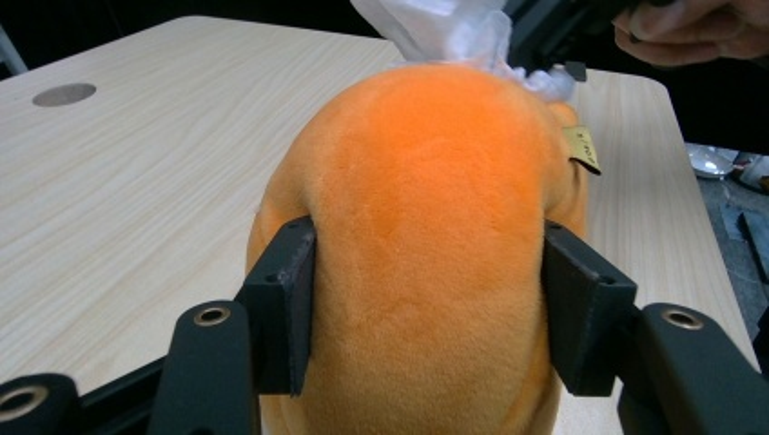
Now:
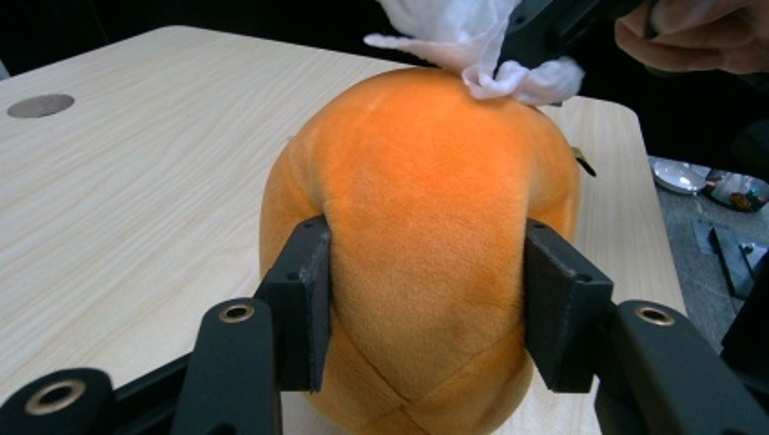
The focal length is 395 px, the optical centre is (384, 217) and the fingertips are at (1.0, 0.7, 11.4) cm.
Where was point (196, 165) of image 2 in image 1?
[217, 147]
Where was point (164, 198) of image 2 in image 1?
[185, 180]
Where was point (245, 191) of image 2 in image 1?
[266, 170]
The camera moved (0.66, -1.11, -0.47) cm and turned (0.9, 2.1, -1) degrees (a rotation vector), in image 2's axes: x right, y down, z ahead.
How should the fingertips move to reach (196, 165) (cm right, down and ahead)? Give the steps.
Match in image 1: (217, 147)
Lens distortion: small
With the camera's turn undone = (217, 147) rotated by (-0.9, -2.1, 1) degrees = (201, 149)
Disparity in y = 149 - 165 = -16 px
Pixels from centre = 149 - 217 = -68 px
Depth = (focal length * move down - pixels from centre * move ahead) / disparity = (395 * (-1.11) - (-68) * (-0.47)) / (-16) = (-438.45 - 31.96) / (-16) = -470.41 / (-16) = 29.4 cm
Right of the camera = (x - centre x) * depth / focal length = (196 - 384) * 29.4 / 395 = -14.0 cm
Down from the camera = (y - centre y) * depth / focal length = (165 - 217) * 29.4 / 395 = -3.9 cm
From the fingertips = (right, down, depth) - fingertips = (-14.0, -3.9, 29.4) - (1.0, 0.7, 11.4) = (-15.0, -4.6, 18.0) cm
Would closing now pinch that exact spot? no
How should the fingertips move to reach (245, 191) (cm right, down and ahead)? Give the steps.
Match in image 1: (266, 170)
Lens distortion: small
With the camera's turn undone = (266, 170) rotated by (-0.9, -2.1, 1) degrees = (251, 174)
Disparity in y = 174 - 191 = -17 px
Pixels from centre = 174 - 217 = -43 px
Depth = (focal length * move down - pixels from centre * move ahead) / disparity = (395 * (-1.11) - (-43) * (-0.47)) / (-17) = (-438.45 - 20.21) / (-17) = -458.66 / (-17) = 27.0 cm
Right of the camera = (x - centre x) * depth / focal length = (245 - 384) * 27.0 / 395 = -9.5 cm
Down from the camera = (y - centre y) * depth / focal length = (191 - 217) * 27.0 / 395 = -1.8 cm
From the fingertips = (right, down, depth) - fingertips = (-9.5, -1.8, 27.0) - (1.0, 0.7, 11.4) = (-10.5, -2.5, 15.6) cm
Would closing now pinch that exact spot? no
